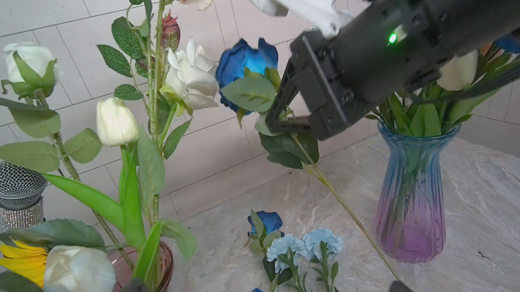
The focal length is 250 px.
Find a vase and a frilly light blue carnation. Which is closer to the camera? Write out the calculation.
Vase: at (409, 219), depth ≈ 38.7 cm
Frilly light blue carnation: at (319, 235), depth ≈ 44.4 cm
Depths: 38.7 < 44.4
Closer to the camera: vase
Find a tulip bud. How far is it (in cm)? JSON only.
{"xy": [117, 128], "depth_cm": 22.9}
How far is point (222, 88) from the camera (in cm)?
23.2
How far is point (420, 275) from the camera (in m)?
0.381
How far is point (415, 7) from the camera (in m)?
0.117
